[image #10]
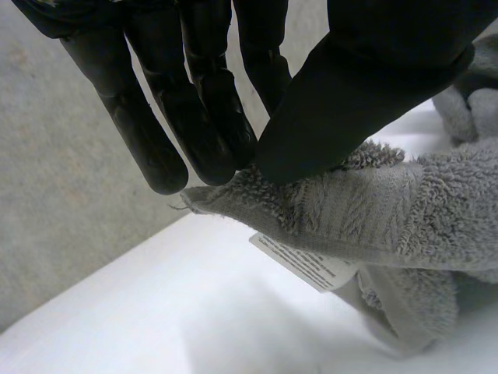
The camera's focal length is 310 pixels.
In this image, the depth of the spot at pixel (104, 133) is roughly 60.5cm.
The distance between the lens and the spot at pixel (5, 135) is 54.3cm.
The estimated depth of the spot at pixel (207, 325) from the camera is 30.9cm.
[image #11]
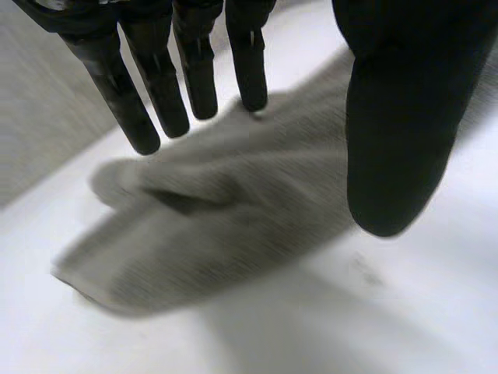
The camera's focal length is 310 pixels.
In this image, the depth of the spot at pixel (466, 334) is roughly 18.7cm.
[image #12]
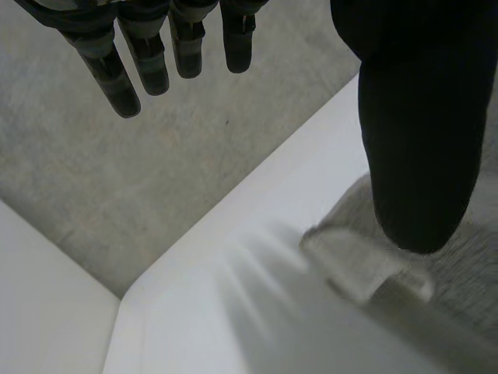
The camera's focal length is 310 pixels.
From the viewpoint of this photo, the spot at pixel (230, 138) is 56.7cm away.
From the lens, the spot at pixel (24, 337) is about 31.4cm away.
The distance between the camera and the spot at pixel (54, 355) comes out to 32.7cm.
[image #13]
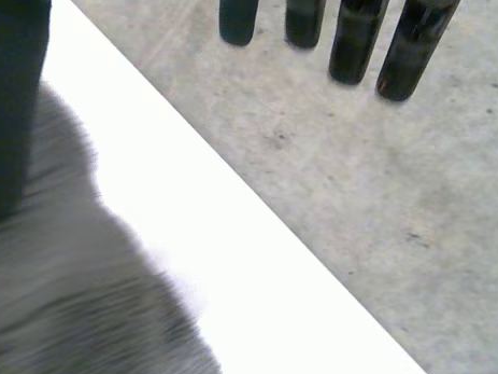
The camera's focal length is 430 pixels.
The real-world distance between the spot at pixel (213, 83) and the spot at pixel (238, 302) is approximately 30.2cm.
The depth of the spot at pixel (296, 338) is 40.9cm.
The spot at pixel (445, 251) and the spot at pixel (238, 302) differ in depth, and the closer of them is the spot at pixel (238, 302).
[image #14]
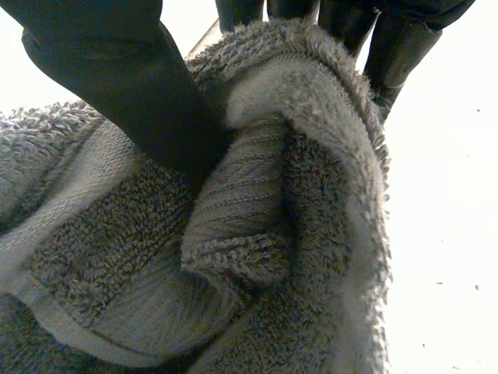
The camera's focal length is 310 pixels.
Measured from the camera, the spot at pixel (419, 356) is 56.9cm away.
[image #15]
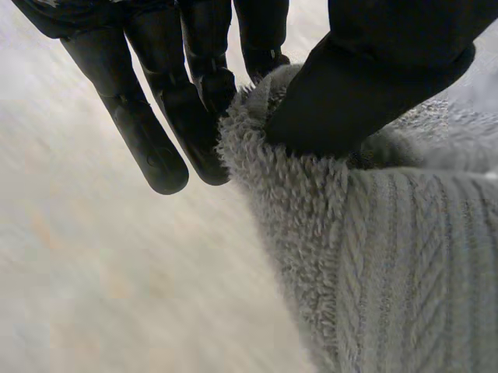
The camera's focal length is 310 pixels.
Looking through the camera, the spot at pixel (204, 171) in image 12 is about 56.2cm away.
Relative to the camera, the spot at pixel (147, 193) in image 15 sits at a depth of 52.8cm.
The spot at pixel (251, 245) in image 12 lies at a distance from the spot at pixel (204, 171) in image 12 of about 26.3cm.
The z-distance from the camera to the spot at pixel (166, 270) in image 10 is 47.8cm.
